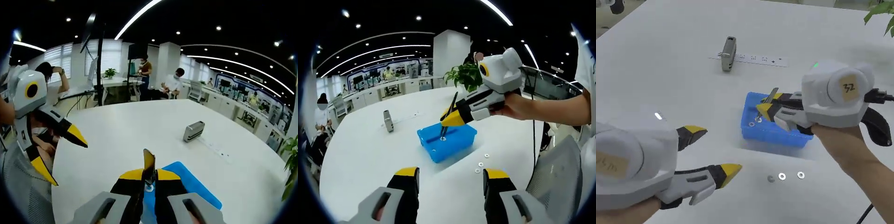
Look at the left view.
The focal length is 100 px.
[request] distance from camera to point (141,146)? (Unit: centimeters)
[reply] 34
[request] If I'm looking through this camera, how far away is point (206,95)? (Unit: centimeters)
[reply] 238
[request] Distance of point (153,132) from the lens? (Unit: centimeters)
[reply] 43
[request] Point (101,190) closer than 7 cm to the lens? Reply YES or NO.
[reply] NO.
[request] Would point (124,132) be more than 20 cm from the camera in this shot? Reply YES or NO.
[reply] YES.
